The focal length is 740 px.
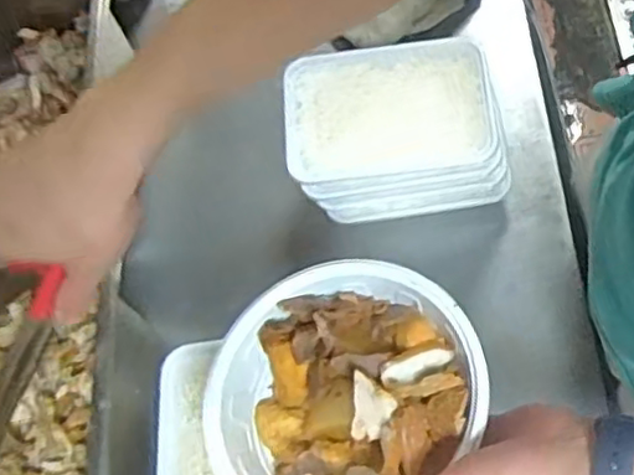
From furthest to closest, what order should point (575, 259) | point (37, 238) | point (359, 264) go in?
1. point (575, 259)
2. point (359, 264)
3. point (37, 238)

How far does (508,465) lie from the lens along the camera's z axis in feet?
1.300

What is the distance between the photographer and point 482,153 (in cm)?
57.2

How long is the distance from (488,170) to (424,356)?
0.609 ft

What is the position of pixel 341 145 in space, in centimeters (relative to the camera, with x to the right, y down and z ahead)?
(2.3, -7.4, 60.0)

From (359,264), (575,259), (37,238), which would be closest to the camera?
(37,238)

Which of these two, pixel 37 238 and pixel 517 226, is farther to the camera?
pixel 517 226

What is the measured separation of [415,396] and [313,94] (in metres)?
0.269

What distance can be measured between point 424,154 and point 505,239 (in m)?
0.124

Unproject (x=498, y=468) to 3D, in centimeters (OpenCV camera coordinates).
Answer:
(9.9, 12.6, 39.8)

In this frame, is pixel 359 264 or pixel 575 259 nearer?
pixel 359 264

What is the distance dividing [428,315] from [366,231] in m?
0.206

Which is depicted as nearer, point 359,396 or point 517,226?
point 359,396

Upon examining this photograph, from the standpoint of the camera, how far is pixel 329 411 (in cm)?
48.3

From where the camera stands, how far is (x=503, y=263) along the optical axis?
63.8 cm

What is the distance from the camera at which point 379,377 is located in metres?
0.471

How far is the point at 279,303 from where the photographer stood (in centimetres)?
50.4

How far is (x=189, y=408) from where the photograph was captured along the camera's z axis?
587 millimetres

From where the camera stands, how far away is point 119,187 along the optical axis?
16.63 inches

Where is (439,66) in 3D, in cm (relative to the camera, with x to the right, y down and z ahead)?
(10.2, -14.1, 60.0)

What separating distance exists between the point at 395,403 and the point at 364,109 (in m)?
0.252

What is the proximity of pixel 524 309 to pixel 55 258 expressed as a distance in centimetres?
36.0

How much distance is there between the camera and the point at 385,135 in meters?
0.597
